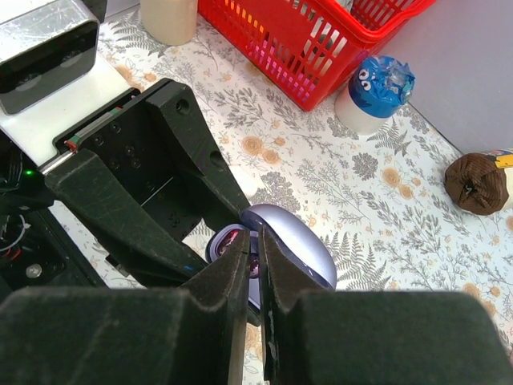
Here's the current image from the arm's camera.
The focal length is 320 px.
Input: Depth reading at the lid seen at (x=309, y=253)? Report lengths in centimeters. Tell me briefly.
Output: Estimated at 15.1 cm.
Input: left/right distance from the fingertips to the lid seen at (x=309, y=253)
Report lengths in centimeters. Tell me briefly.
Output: Looks like 2.6 cm to the right.
